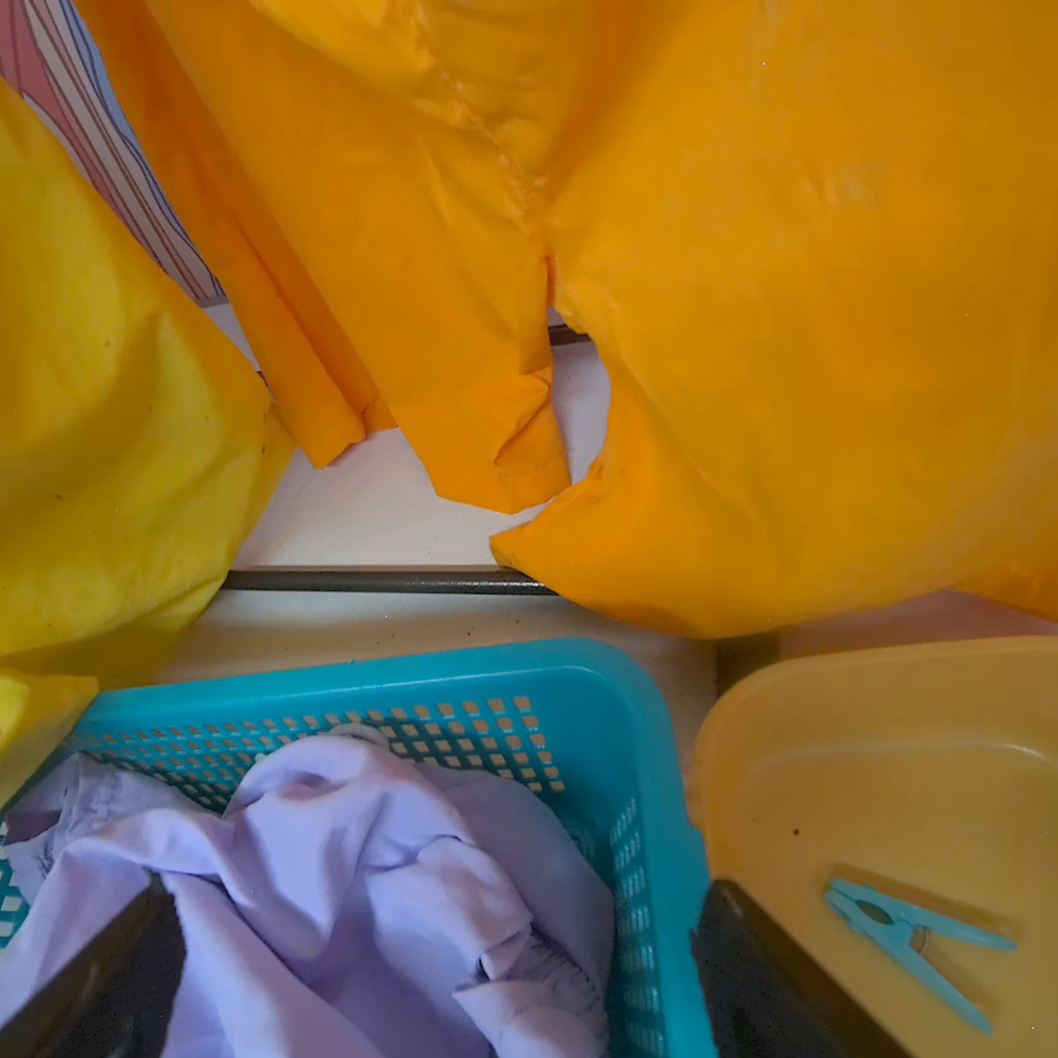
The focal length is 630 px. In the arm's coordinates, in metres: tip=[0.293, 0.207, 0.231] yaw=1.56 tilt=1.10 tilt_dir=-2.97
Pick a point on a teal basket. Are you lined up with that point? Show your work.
Teal basket: pixel (551, 713)
Spot straight below the gripper: (607, 983)
Offset right in the image: about -0.006 m
Offset up in the image: about 0.084 m
Image right, in the arm's axes = (cos(yaw), sin(yaw)) = (cos(1.56), sin(1.56)) = (0.011, 1.000)
Image up, in the arm's axes = (-sin(yaw), cos(yaw)) = (-1.000, 0.011)
Move = offset right * image right + offset up * image up = -0.006 * (0.011, 1.000) + 0.084 * (-1.000, 0.011) = (-0.084, -0.005) m
Target = tip + move = (0.293, 0.207) + (-0.084, -0.005) = (0.209, 0.202) m
Distance to move = sqrt((-0.084)^2 + (-0.005)^2) = 0.084 m
Lined up (within 0.02 m)? 0.084 >= 0.02, so no
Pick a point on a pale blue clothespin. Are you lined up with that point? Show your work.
Pale blue clothespin: pixel (899, 923)
Spot straight below the gripper: (607, 983)
Offset right in the image: about 0.109 m
Offset up in the image: about 0.018 m
Image right, in the arm's axes = (cos(yaw), sin(yaw)) = (cos(1.56), sin(1.56)) = (0.011, 1.000)
Image up, in the arm's axes = (-sin(yaw), cos(yaw)) = (-1.000, 0.011)
Move = offset right * image right + offset up * image up = 0.109 * (0.011, 1.000) + 0.018 * (-1.000, 0.011) = (-0.017, 0.109) m
Target = tip + move = (0.293, 0.207) + (-0.017, 0.109) = (0.276, 0.316) m
Distance to move = sqrt((-0.017)^2 + 0.109^2) = 0.110 m
Lined up (within 0.02 m)? 0.110 >= 0.02, so no
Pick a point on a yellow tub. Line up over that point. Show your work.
Yellow tub: pixel (1030, 783)
Spot straight below the gripper: (607, 983)
Offset right in the image: about 0.170 m
Offset up in the image: about 0.063 m
Image right, in the arm's axes = (cos(yaw), sin(yaw)) = (cos(1.56), sin(1.56)) = (0.011, 1.000)
Image up, in the arm's axes = (-sin(yaw), cos(yaw)) = (-1.000, 0.011)
Move = offset right * image right + offset up * image up = 0.170 * (0.011, 1.000) + 0.063 * (-1.000, 0.011) = (-0.061, 0.171) m
Target = tip + move = (0.293, 0.207) + (-0.061, 0.171) = (0.232, 0.378) m
Distance to move = sqrt((-0.061)^2 + 0.171^2) = 0.182 m
Lined up already (within 0.02 m)? 0.182 >= 0.02, so no
